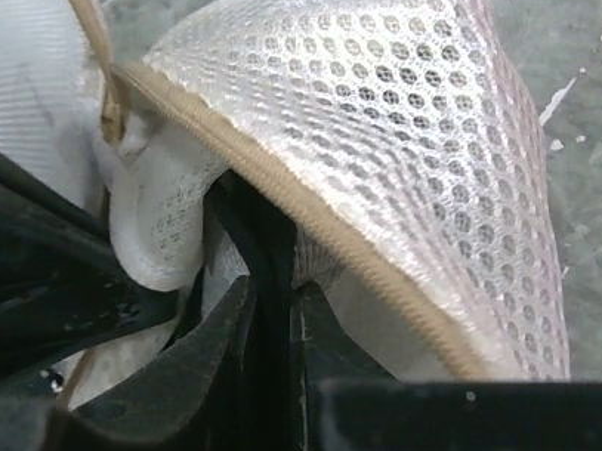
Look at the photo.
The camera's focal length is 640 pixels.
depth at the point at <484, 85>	11.8 cm
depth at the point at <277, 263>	13.8 cm
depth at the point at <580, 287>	22.6 cm
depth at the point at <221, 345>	10.2 cm
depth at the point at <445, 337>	10.3 cm
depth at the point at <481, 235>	11.3 cm
